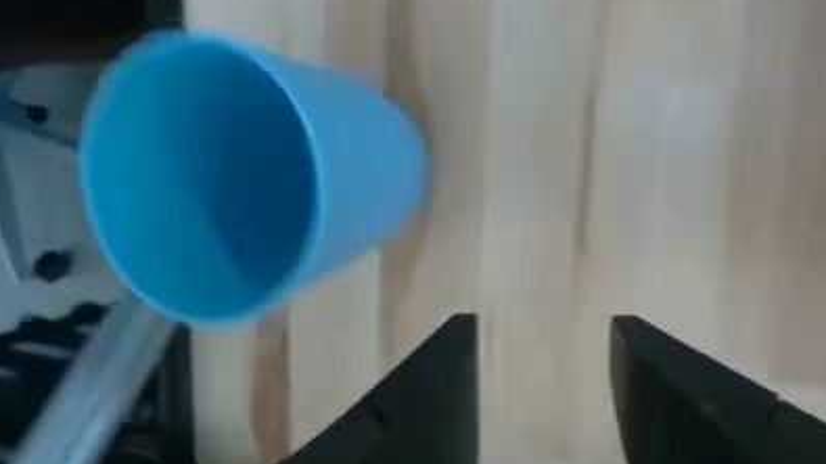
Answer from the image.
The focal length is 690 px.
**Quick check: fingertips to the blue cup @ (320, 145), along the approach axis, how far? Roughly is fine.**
7 centimetres more.

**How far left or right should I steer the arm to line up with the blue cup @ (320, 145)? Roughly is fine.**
Close to 6 centimetres to the left.

